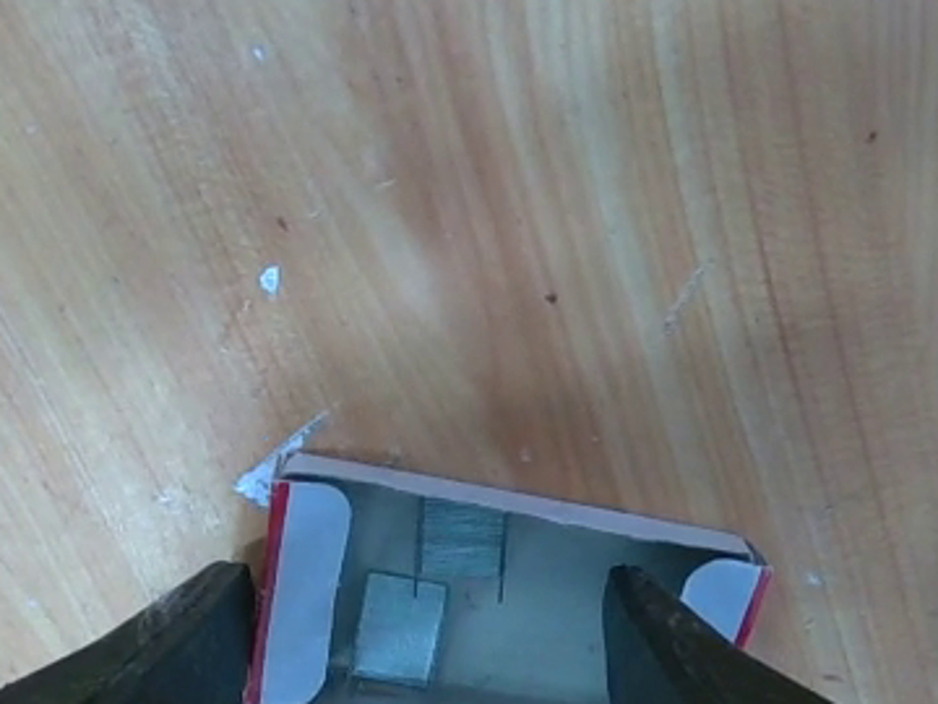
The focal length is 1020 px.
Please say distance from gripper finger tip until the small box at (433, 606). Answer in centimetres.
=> Close to 0.3 centimetres.
